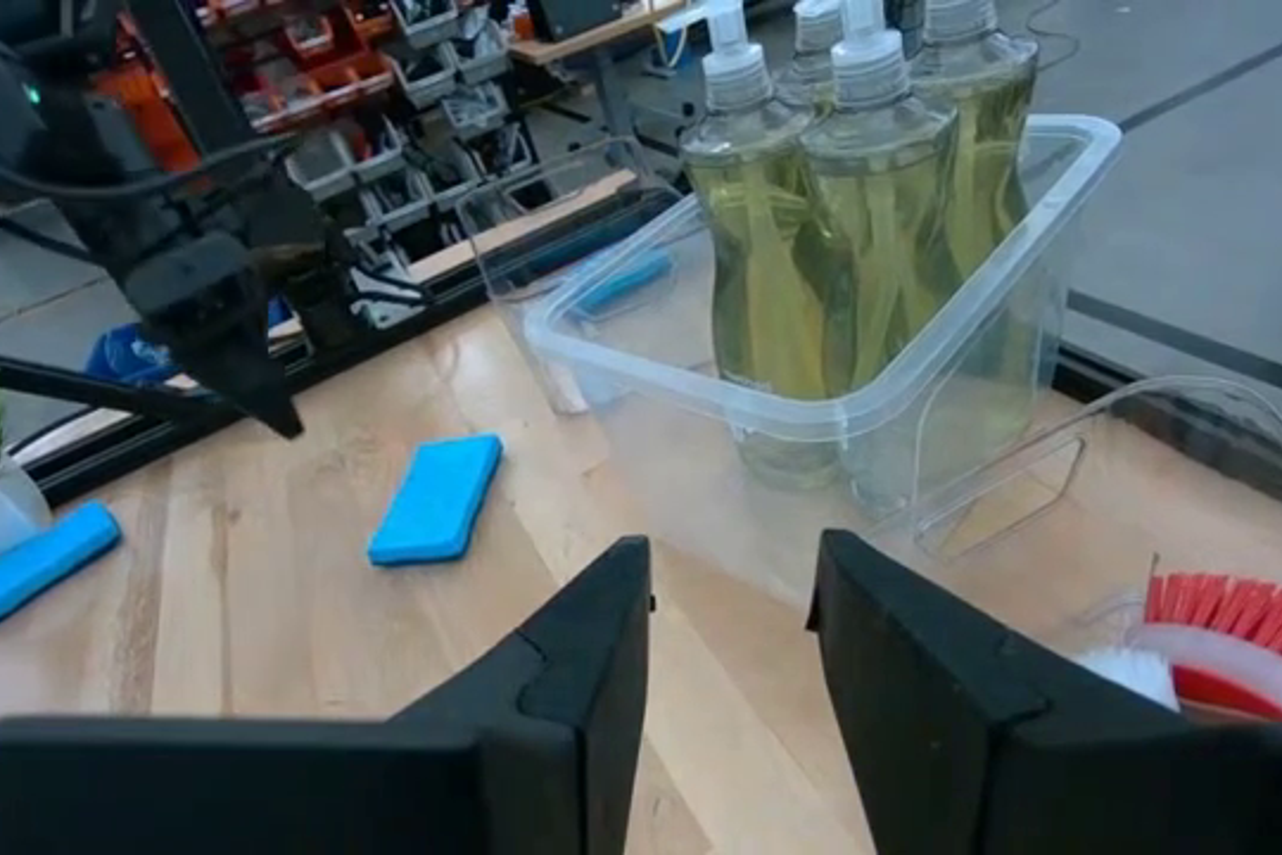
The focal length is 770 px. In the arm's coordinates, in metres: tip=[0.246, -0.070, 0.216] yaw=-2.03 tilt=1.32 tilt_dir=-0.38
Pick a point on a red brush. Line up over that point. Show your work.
Red brush: at (1257, 642)
Where the gripper would land: below the image
Error right in the image ≈ 0.155 m
Error up in the image ≈ 0.095 m
Image right, in the arm's axes = (cos(yaw), sin(yaw)) = (cos(-2.03), sin(-2.03)) = (-0.443, -0.896)
Image up, in the arm's axes = (-sin(yaw), cos(yaw)) = (0.896, -0.443)
Move = error right × image right + error up × image up = 0.155 × (-0.443, -0.896) + 0.095 × (0.896, -0.443) = (0.016, -0.181) m
Goal = tip + move = (0.246, -0.070) + (0.016, -0.181) = (0.262, -0.251) m
Distance to move = √(0.016² + (-0.181)²) = 0.182 m
Lined up already (within 0.02 m)? 0.182 ≥ 0.02, so no
